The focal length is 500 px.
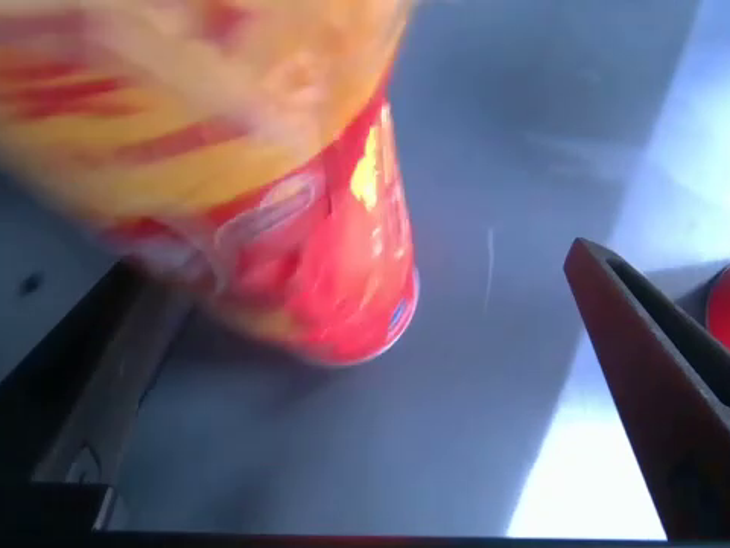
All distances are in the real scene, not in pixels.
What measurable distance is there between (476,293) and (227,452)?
0.406ft

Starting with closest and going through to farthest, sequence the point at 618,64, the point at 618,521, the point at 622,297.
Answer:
the point at 622,297 < the point at 618,521 < the point at 618,64

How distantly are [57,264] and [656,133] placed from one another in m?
0.27

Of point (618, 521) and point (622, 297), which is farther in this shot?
point (618, 521)

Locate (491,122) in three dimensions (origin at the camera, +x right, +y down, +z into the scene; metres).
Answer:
(0.061, -0.073, 0.248)

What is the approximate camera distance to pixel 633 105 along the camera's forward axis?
25.9 cm

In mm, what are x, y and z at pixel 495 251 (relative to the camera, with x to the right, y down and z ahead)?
(57, -10, 225)

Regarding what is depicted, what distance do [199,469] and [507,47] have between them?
0.819ft

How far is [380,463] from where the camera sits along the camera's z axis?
7.79 inches

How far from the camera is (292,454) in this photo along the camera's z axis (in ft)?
0.66

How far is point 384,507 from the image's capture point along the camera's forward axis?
193mm

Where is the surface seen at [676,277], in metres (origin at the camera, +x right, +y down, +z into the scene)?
(0.134, 0.002, 0.224)

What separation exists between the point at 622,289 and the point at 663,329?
0.47 inches

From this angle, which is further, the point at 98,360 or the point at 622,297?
the point at 622,297

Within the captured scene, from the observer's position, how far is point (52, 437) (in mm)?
66

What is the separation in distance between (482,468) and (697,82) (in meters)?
0.22

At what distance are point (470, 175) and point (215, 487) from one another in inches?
6.91

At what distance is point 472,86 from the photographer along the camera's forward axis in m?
0.26

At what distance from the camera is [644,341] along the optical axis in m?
0.10

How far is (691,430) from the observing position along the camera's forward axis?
8.3 cm

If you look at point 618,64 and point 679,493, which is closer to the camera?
point 679,493

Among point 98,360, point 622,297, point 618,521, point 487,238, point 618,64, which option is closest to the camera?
point 98,360

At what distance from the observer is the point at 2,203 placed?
0.11m
